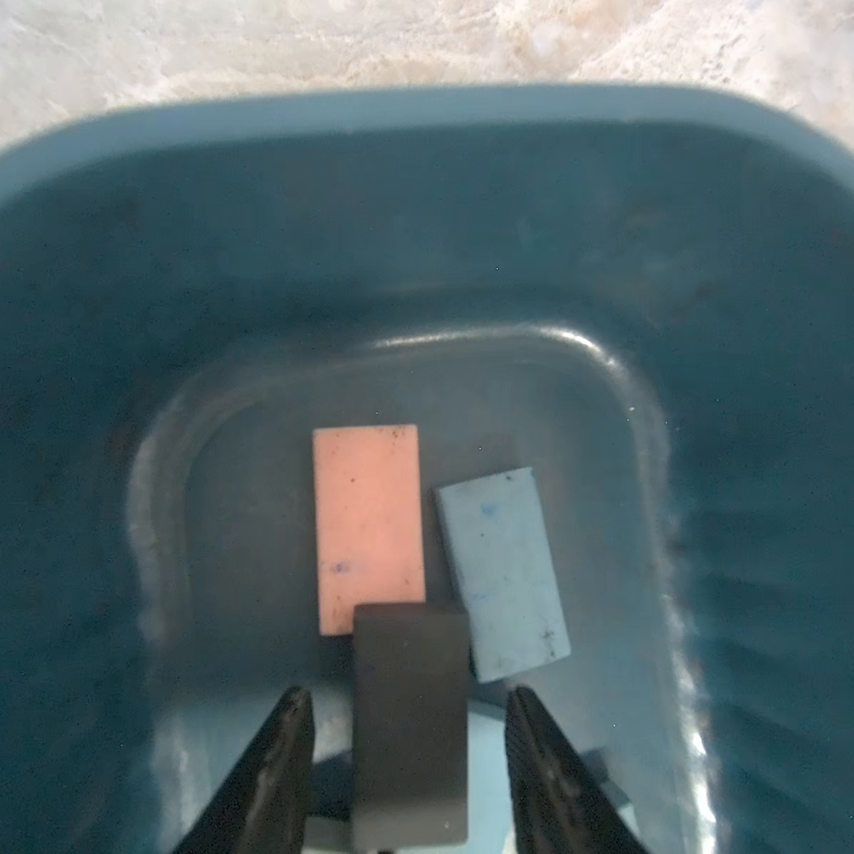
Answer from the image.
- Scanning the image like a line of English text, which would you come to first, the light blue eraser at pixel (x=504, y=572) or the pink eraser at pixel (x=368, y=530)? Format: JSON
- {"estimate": "the pink eraser"}
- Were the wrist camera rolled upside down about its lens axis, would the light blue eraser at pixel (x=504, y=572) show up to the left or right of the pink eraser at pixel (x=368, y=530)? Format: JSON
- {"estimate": "left"}
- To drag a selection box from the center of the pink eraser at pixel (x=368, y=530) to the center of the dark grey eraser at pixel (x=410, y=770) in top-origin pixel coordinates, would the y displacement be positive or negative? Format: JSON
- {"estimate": "positive"}
